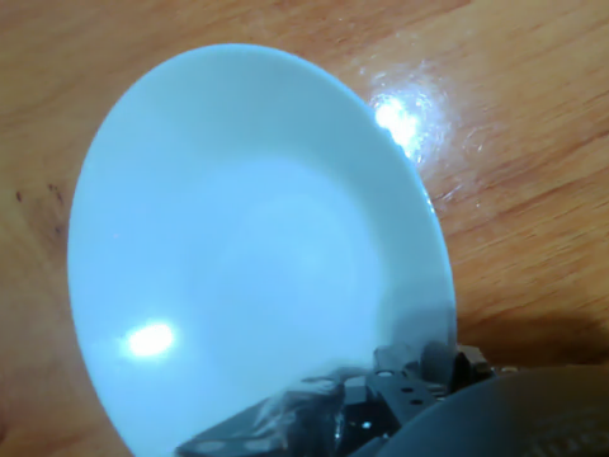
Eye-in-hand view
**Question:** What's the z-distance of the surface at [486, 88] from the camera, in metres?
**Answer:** 0.279 m.

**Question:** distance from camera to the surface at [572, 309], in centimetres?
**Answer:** 27.3 cm.

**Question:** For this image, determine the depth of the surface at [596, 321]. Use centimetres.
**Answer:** 27.1 cm.

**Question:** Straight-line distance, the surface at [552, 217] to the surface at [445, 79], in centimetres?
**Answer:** 8.5 cm.

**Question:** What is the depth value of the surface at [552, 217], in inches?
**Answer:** 10.8 in.

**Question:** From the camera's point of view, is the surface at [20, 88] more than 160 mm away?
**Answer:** Yes.

